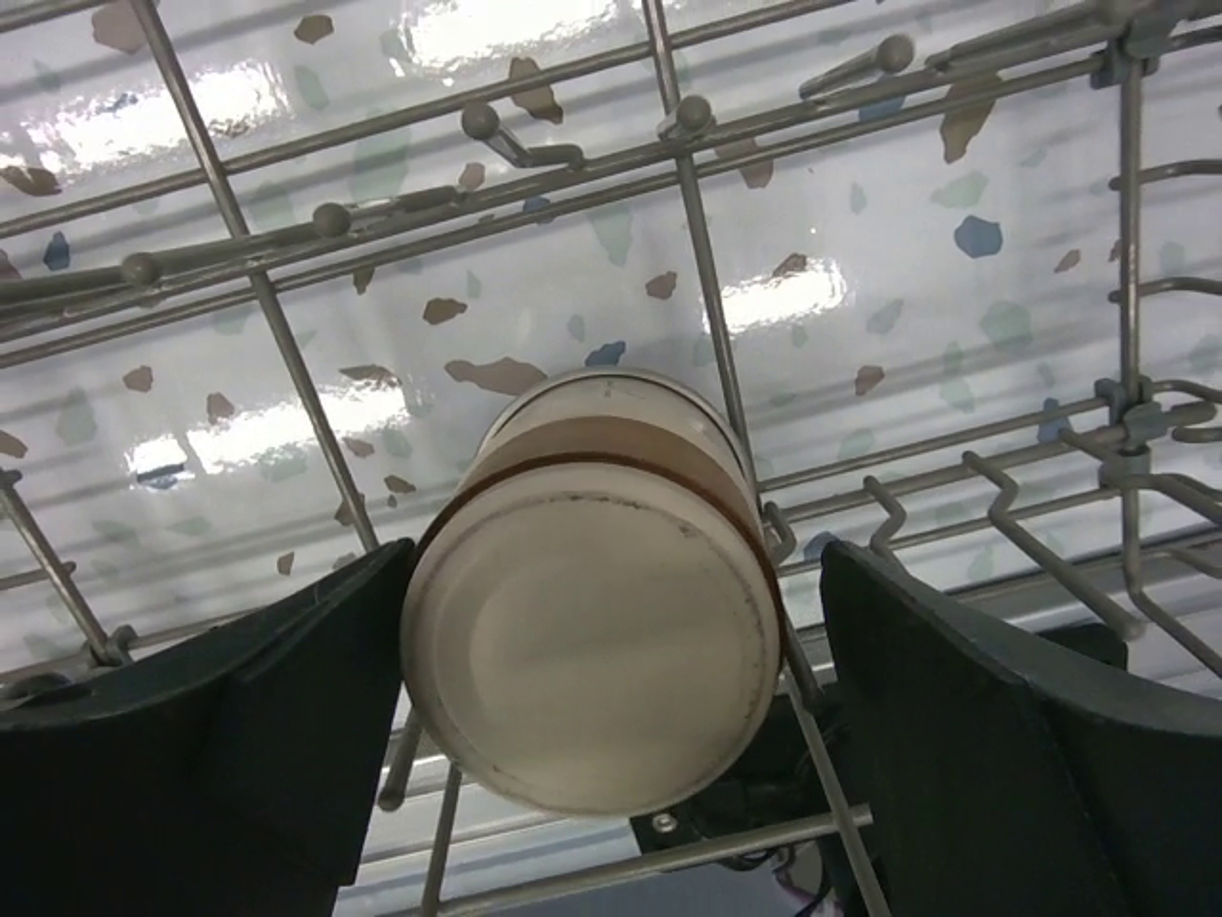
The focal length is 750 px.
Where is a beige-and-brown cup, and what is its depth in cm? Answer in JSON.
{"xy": [594, 612], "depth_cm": 11.9}
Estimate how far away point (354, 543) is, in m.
0.257
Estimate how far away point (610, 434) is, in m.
0.135
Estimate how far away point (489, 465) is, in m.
0.135
